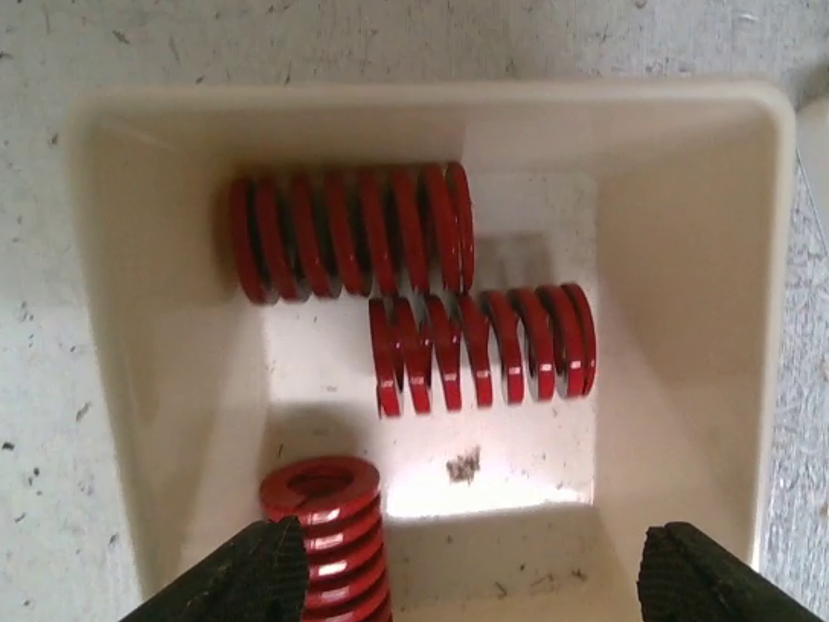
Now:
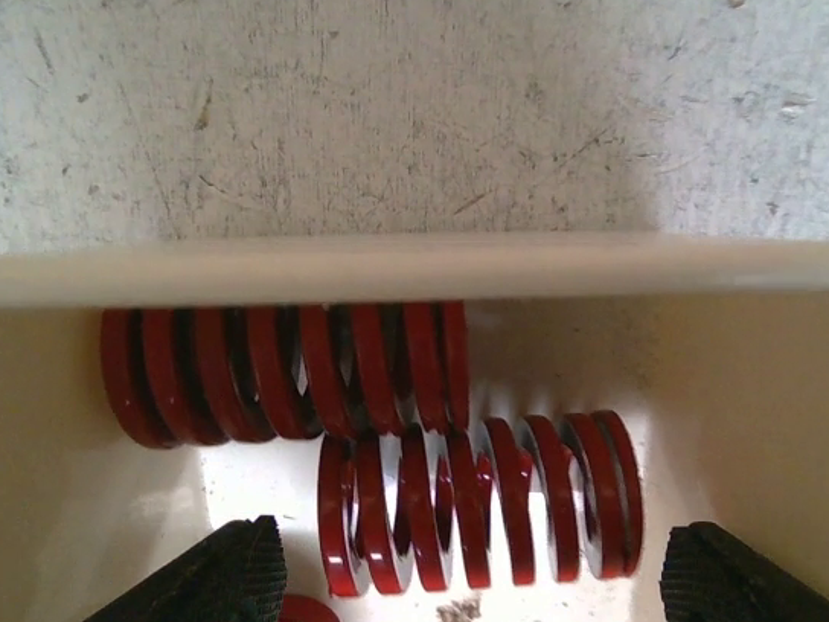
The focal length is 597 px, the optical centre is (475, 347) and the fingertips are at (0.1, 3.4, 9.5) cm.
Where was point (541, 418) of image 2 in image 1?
[526, 289]
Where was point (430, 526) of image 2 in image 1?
[451, 362]
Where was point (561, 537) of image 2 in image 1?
[540, 375]
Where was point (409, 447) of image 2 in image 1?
[432, 304]
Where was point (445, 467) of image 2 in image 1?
[459, 319]
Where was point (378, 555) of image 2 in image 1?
[416, 380]
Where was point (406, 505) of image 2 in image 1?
[432, 347]
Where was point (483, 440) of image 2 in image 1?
[484, 303]
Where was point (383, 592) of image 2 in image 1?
[418, 411]
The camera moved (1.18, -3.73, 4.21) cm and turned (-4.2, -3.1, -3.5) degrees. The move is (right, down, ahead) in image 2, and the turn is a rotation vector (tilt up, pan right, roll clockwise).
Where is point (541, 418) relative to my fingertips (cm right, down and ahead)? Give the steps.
Match in image 1: (526, 289)
Lens distortion: small
Corrected for the turn = (526, 289) rotated by (4.2, 3.1, 3.5) degrees = (564, 248)
Disparity in y = 248 - 418 = -170 px
Pixels from centre = 248 - 347 = -99 px
Depth = (focal length * move down - pixels from centre * move ahead) / disparity = (597 * (-3.73) - (-99) * 4.21) / (-170) = (-2226.81 - (-416.79)) / (-170) = -1810.02 / (-170) = 10.6 cm
Right of the camera = (x - centre x) * depth / focal length = (541 - 475) * 10.6 / 597 = 1.2 cm
Down from the camera = (y - centre y) * depth / focal length = (418 - 347) * 10.6 / 597 = 1.3 cm
Offset = (right, down, depth) - fingertips = (1.2, 1.3, 10.6) - (0.1, 3.4, 9.5) = (1.1, -2.1, 1.1) cm
Between the fingers? no
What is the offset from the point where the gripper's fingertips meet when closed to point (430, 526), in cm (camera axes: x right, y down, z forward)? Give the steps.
Match in image 1: (451, 362)
Lens distortion: small
Corrected for the turn = (451, 362) rotated by (4.2, 3.1, 3.5) degrees = (484, 318)
Disparity in y = 318 - 526 = -208 px
Pixels from centre = 318 - 347 = -29 px
Depth = (focal length * move down - pixels from centre * move ahead) / disparity = (597 * (-3.73) - (-29) * 4.21) / (-208) = (-2226.81 - (-122.09)) / (-208) = -2104.72 / (-208) = 10.1 cm
Right of the camera = (x - centre x) * depth / focal length = (430 - 475) * 10.1 / 597 = -0.8 cm
Down from the camera = (y - centre y) * depth / focal length = (526 - 347) * 10.1 / 597 = 3.0 cm
Offset = (right, down, depth) - fingertips = (-0.8, 3.0, 10.1) - (0.1, 3.4, 9.5) = (-0.9, -0.4, 0.6) cm
Between the fingers? maybe
